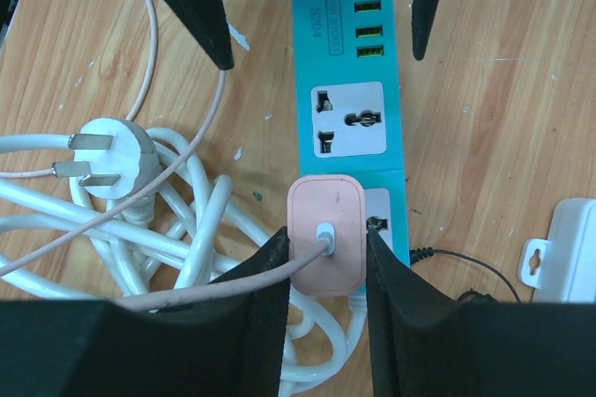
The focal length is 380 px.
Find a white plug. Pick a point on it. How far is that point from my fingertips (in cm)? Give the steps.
Where the fingertips would meet: at (328, 237), depth ≈ 14.9 cm
White plug: at (115, 164), depth ≈ 15.8 cm
Ahead = object depth − fingertip depth = 15.8 − 14.9 = 0.9 cm
Right of the fingertips ≈ -9.0 cm
Down from the fingertips ≈ -2.9 cm
Total distance = √(ahead² + right² + down²) = √(0.9² + (-9.0)² + (-2.9)²) = 9.5 cm
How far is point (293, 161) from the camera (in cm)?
20.9
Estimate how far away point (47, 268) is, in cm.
20.0
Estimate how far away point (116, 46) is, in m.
0.205
